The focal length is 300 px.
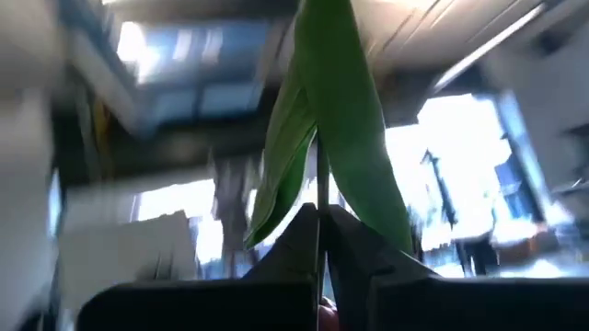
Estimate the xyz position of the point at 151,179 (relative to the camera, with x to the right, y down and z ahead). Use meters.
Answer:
(-1.643, 0.153, 3.292)

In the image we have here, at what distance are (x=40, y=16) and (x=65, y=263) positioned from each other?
182.0cm

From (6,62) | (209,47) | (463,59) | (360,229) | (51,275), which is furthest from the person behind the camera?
(463,59)

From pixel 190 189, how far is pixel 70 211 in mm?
1121

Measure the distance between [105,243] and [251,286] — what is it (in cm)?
296.9

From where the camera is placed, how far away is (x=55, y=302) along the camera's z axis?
2.222 m

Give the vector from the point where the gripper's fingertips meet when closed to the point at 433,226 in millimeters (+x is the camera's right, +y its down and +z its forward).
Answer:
(1451, 649, 3162)

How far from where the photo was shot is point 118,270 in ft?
7.935

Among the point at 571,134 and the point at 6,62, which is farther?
the point at 571,134

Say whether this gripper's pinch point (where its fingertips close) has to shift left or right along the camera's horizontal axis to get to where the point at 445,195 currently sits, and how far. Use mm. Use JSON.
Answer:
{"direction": "right", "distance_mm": 1612}

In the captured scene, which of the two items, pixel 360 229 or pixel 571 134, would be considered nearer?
pixel 360 229

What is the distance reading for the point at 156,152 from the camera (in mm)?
3388

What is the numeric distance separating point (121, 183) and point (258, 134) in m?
1.637

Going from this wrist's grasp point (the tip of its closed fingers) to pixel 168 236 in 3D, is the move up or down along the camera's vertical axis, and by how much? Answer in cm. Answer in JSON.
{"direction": "down", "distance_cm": 61.6}

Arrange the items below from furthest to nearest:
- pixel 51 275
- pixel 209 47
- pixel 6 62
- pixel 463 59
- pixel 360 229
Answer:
pixel 463 59 → pixel 209 47 → pixel 51 275 → pixel 6 62 → pixel 360 229

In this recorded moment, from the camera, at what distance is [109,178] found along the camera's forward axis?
306.5 cm

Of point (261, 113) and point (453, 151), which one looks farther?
point (261, 113)

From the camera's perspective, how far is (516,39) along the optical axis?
126.14 inches

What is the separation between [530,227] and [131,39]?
4.228 m

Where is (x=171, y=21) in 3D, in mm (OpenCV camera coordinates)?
(-1053, -1185, 2432)

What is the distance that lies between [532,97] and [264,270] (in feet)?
13.067

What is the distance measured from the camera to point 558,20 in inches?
114.85

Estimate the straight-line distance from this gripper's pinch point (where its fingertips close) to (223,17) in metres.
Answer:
2.784

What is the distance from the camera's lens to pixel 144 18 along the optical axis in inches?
92.50

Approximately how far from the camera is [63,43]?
2.306 meters

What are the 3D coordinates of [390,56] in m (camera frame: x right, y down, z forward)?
(0.974, -1.175, 3.198)

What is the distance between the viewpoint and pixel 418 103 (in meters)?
3.550
